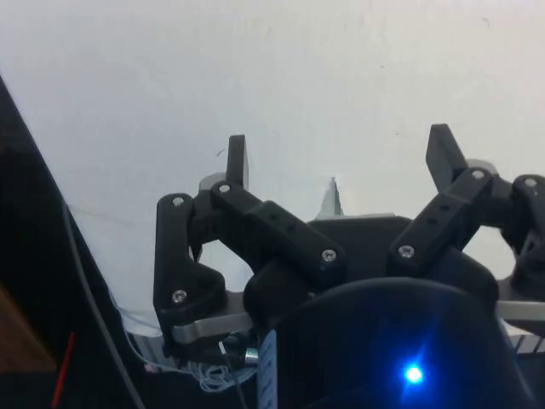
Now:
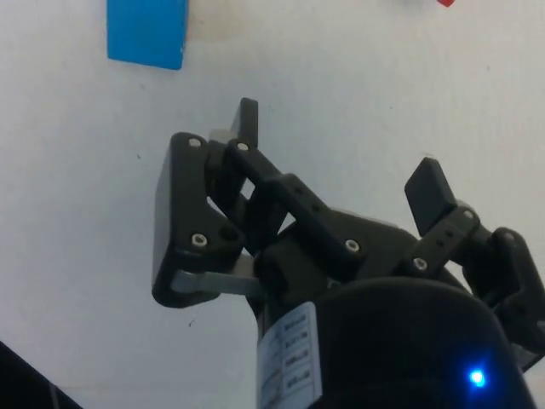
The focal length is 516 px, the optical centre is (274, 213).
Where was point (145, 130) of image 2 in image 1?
out of view
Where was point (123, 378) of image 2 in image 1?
[133, 202]
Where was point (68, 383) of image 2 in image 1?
[77, 196]
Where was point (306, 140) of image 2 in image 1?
out of view
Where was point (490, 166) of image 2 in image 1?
[529, 47]
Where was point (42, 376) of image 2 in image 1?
[54, 181]
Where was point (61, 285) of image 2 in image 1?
[117, 79]
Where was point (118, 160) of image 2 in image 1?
out of view
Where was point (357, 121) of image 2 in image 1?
out of view
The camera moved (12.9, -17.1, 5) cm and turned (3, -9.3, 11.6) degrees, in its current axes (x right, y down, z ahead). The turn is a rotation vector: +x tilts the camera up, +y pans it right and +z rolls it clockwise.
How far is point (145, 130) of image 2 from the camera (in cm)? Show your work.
Match in image 1: out of view, so can't triangulate
Estimated depth ~ 44.4 cm
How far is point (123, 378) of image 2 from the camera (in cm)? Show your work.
Match in image 1: (133, 202)
Lens distortion: small
With the camera's turn undone = (133, 202) rotated by (-3, 9.3, -11.6) degrees = (223, 248)
Disparity in y = 248 - 378 = -130 px
Pixels from centre = 248 - 213 = 35 px
Depth = (focal length * move down - pixels from centre * move ahead) / disparity = (516 * (-17.1) - 35 * 5) / (-130) = (-8823.6 - 175) / (-130) = -8998.6 / (-130) = 69.2 cm
